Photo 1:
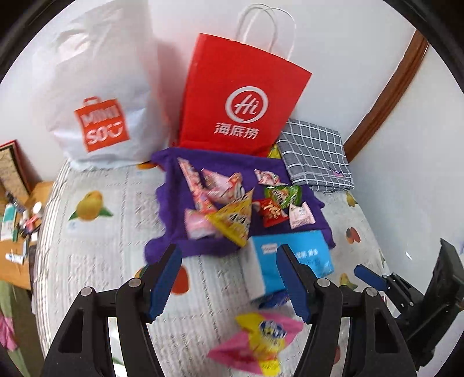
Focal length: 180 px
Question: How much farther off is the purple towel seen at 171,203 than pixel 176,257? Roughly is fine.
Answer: 17 cm.

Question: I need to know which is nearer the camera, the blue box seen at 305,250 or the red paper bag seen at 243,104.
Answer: The blue box.

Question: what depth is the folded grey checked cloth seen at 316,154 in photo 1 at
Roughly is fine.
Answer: 50 cm.

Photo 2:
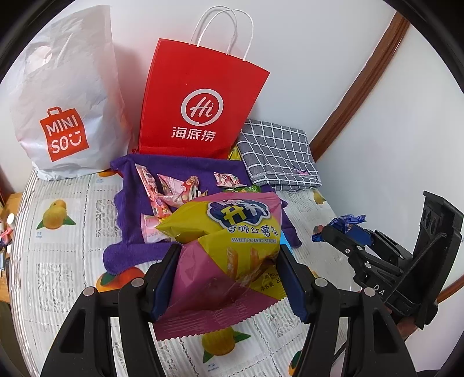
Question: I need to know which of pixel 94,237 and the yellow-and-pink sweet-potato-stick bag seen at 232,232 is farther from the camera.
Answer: Pixel 94,237.

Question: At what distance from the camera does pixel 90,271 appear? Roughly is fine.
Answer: 19 cm.

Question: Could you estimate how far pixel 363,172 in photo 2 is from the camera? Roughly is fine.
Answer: 55 cm.

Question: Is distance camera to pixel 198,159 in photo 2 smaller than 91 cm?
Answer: Yep.

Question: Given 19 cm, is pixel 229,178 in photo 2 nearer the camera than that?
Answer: Nope.

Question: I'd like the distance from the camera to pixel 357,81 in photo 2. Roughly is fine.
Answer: 44 cm.

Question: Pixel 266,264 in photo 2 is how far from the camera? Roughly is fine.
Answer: 11 cm.

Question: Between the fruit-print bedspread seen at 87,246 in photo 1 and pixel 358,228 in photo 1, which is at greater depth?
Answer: Pixel 358,228 in photo 1.

